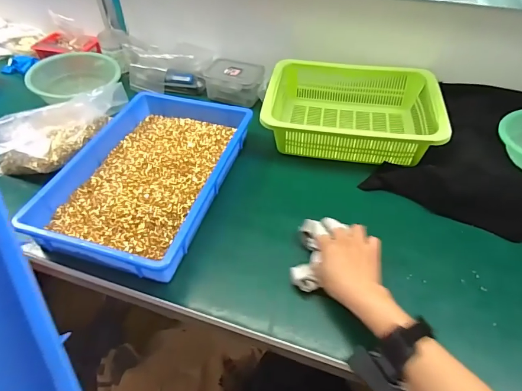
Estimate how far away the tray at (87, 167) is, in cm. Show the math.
Edges: (13, 224), (251, 111)
Real size ≈ 45.1 cm
Size in the image = √((251 - 13)² + (224 - 111)²) = 263 px
Focal length ≈ 380 px
Distance from the camera = focal length · real size / size in the image = 380 · 45.1 / 263 = 65.2 cm
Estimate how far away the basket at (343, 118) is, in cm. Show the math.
Edges: (260, 110), (450, 123)
Real size ≈ 37.2 cm
Size in the image = √((450 - 260)² + (123 - 110)²) = 190 px
Distance from the camera = focal length · real size / size in the image = 380 · 37.2 / 190 = 74.4 cm
